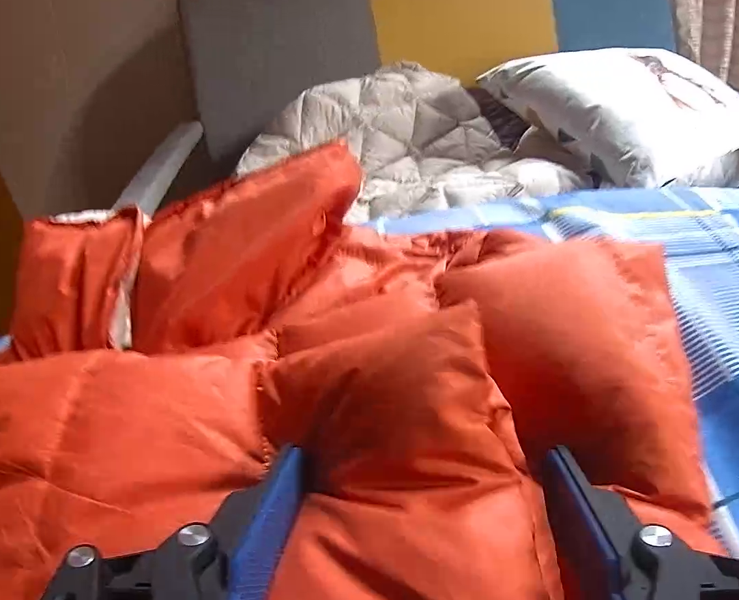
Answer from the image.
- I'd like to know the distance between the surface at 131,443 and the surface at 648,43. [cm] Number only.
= 117.5
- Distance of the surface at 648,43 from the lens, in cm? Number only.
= 71.8
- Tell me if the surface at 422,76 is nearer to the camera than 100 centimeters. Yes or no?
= Yes
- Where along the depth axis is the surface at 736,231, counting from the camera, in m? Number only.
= 0.238
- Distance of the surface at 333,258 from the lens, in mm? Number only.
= 219
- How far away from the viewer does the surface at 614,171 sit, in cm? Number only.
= 46.4
